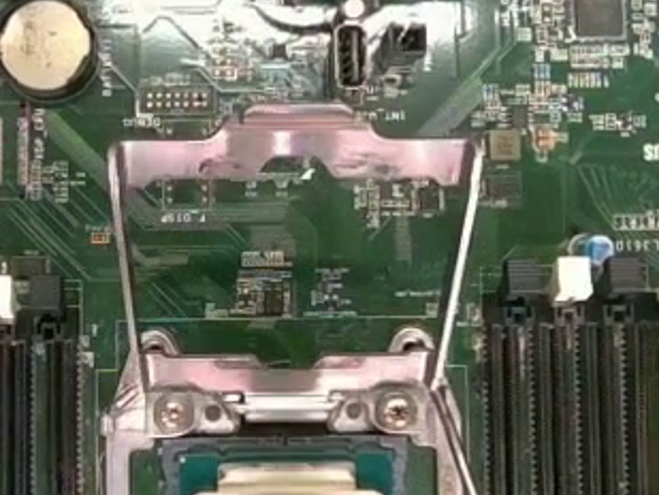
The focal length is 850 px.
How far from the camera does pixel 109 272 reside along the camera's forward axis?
0.588 ft

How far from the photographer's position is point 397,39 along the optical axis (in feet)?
0.595

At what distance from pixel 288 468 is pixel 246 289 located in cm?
3.9

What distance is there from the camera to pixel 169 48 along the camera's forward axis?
0.604ft

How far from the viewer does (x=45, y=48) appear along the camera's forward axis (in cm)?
17.5

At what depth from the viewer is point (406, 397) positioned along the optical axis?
0.582 feet

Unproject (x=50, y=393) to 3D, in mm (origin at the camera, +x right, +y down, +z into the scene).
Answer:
(-59, 31, 174)

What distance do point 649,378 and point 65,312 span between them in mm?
123

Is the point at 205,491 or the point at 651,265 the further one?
the point at 651,265

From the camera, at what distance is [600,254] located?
0.183m

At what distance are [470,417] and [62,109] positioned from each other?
11.0 cm

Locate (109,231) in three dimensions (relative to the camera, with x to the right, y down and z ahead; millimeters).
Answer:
(-48, -3, 180)

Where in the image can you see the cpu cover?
(288, 154)

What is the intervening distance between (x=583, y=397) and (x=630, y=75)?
7.2cm

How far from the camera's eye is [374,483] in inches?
6.88

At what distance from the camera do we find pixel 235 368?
17.6 centimetres
